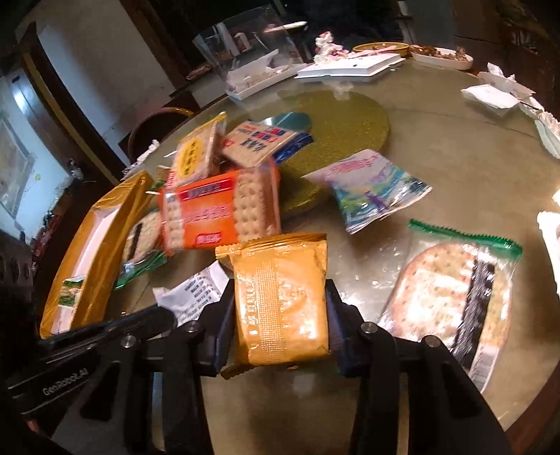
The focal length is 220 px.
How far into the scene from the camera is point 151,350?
0.065 metres

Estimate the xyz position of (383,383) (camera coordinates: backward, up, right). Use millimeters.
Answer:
(-49, -47, 31)

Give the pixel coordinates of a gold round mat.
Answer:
(346,119)

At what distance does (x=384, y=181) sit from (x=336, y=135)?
0.127m

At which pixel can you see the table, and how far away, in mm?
(365, 269), 156 mm

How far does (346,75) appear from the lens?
1.279ft

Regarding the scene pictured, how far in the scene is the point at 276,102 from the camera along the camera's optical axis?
0.405m

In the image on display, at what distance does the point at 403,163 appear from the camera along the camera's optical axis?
7.87 inches

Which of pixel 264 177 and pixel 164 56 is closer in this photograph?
pixel 264 177

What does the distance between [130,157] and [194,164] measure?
183.1cm

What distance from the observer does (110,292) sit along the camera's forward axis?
20.9 centimetres

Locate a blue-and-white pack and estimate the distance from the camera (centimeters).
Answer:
(260, 140), 19.9 centimeters

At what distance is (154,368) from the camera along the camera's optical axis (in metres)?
0.061

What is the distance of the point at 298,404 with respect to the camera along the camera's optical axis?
0.113m

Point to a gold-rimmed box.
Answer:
(98,244)

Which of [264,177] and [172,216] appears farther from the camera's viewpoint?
[172,216]

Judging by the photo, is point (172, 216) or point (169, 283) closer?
point (172, 216)

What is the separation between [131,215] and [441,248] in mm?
349

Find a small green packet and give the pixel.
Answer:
(69, 295)

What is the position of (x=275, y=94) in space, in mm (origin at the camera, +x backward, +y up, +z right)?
(-456, 314, -10)

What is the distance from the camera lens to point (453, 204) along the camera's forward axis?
15.1cm

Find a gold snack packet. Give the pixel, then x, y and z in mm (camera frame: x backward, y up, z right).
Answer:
[281,299], at (-100, -34, 1)

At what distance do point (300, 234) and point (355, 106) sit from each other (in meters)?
0.261
